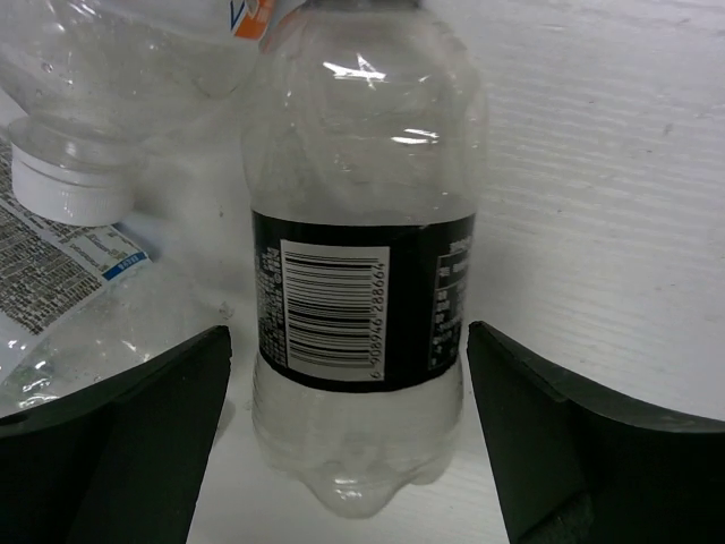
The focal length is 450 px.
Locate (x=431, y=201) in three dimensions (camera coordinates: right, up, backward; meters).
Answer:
(0.014, 0.016, -0.094)

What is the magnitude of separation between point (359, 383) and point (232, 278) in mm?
83

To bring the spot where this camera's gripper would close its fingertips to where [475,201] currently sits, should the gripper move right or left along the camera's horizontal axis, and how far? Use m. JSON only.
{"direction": "right", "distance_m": 0.039}

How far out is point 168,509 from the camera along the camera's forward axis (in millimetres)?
103

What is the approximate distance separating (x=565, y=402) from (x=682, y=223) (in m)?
0.09

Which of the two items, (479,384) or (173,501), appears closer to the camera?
(173,501)

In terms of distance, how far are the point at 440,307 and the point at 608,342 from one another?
3.26 inches

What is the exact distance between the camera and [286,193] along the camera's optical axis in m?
0.09

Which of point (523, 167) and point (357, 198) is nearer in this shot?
point (357, 198)

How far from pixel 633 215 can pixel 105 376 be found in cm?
17.3

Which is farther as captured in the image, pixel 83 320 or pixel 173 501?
pixel 83 320

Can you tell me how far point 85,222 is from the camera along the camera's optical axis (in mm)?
119

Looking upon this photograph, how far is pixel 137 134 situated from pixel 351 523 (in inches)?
7.35

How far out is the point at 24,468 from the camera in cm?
6.1

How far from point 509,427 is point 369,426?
0.110ft

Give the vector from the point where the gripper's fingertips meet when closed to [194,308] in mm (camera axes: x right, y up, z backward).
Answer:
(-61, 6, -25)

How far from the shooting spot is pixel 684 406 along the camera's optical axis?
0.15 meters

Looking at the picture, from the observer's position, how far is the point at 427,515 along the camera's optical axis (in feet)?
0.65

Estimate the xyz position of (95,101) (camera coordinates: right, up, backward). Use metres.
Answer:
(-0.058, 0.038, -0.096)

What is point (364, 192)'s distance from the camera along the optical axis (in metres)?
0.09

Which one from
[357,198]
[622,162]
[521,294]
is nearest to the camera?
[357,198]

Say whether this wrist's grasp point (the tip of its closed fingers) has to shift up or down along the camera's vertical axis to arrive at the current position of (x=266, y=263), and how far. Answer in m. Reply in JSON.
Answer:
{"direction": "up", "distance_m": 0.022}

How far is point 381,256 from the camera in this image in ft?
0.29

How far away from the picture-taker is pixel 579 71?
0.12 m

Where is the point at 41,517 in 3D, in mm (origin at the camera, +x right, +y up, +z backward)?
(-47, -35, -65)

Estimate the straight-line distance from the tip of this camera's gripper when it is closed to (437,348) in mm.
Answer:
49

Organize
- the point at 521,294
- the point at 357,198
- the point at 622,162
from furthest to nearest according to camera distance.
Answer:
the point at 521,294
the point at 622,162
the point at 357,198
